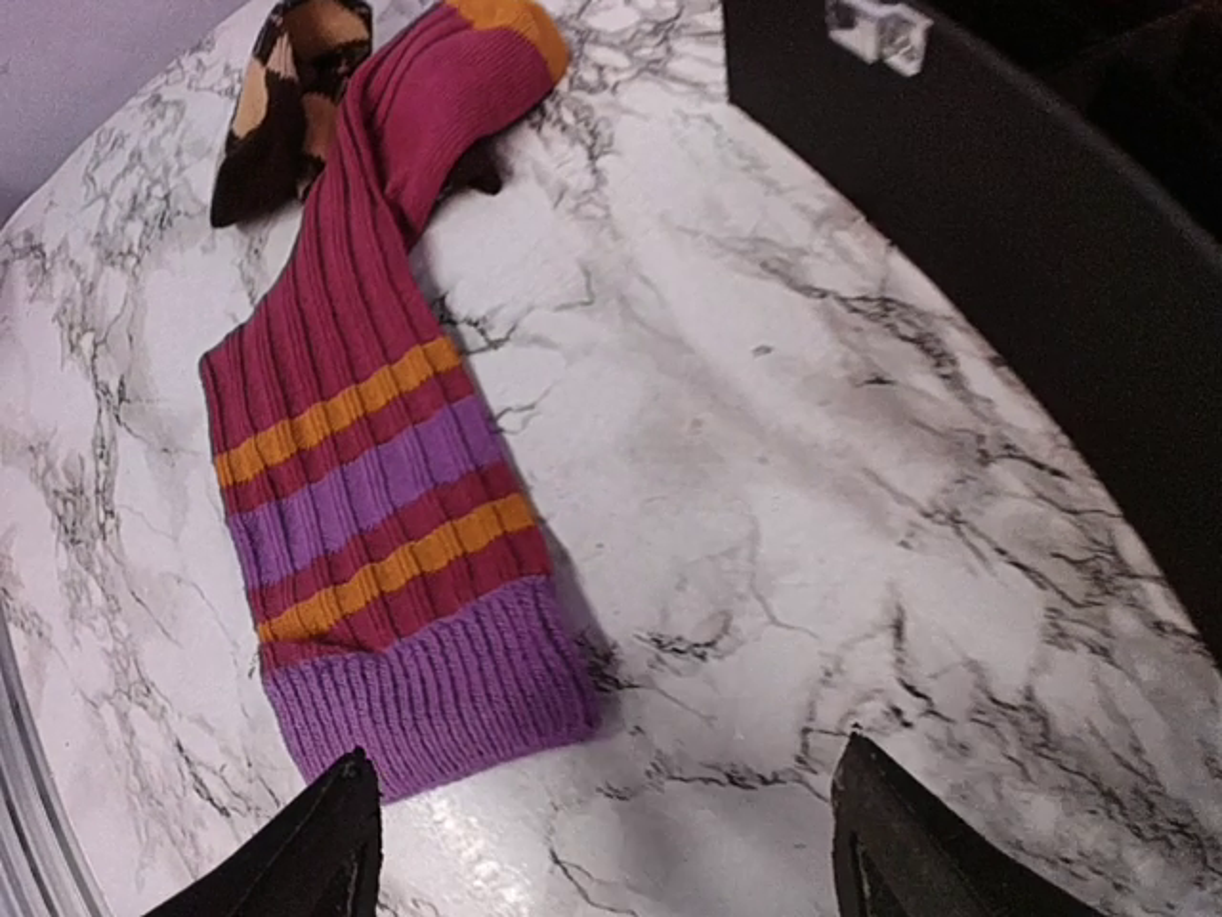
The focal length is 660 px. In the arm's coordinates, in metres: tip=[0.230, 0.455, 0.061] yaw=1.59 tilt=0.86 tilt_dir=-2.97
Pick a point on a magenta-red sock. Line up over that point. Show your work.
Magenta-red sock: pixel (363, 497)
Spot straight below the gripper: (640, 765)
Error right in the image ≈ -0.074 m
Error up in the image ≈ 0.068 m
Image right, in the arm's axes = (cos(yaw), sin(yaw)) = (cos(1.59), sin(1.59)) = (-0.019, 1.000)
Image up, in the arm's axes = (-sin(yaw), cos(yaw)) = (-1.000, -0.019)
Move = error right × image right + error up × image up = -0.074 × (-0.019, 1.000) + 0.068 × (-1.000, -0.019) = (-0.067, -0.075) m
New position = tip + move = (0.230, 0.455) + (-0.067, -0.075) = (0.163, 0.380) m
Length of the move = √((-0.067)² + (-0.075)²) = 0.101 m
Lined up to begin with (within 0.02 m)? 0.101 ≥ 0.02, so no
